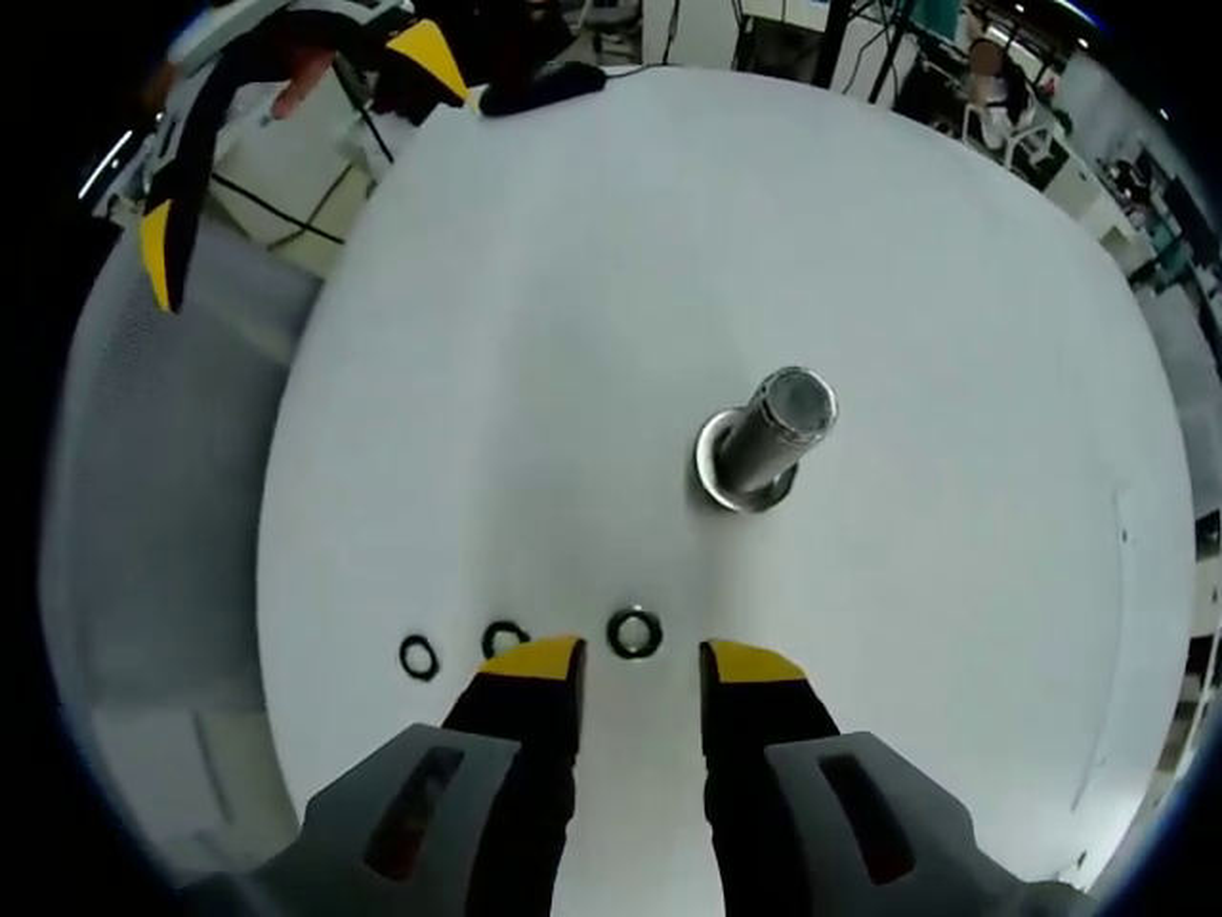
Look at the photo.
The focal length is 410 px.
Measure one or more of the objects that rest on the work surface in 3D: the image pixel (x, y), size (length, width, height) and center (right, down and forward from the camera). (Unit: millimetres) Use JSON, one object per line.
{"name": "metal bolt", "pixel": [747, 457], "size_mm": [35, 25, 65], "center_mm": [40, -3, 112]}

